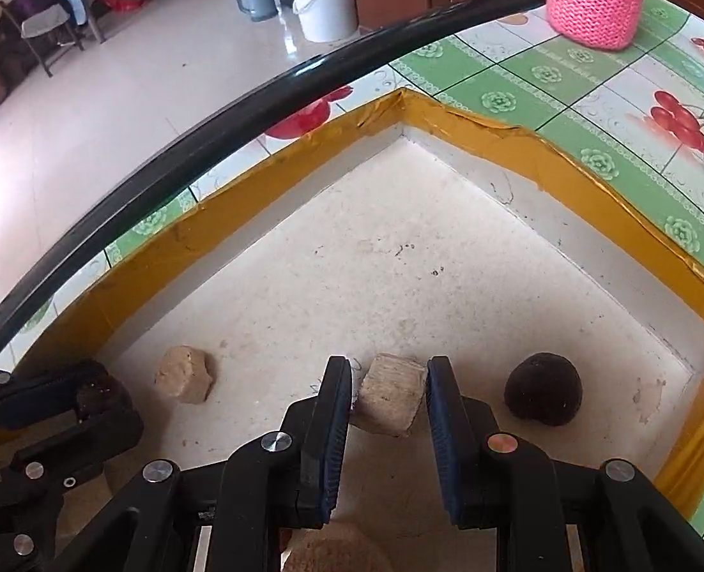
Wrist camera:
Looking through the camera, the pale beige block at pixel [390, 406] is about 113mm away.
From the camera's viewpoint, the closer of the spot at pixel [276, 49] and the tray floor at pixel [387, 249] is the tray floor at pixel [387, 249].
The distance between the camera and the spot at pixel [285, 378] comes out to 144mm.
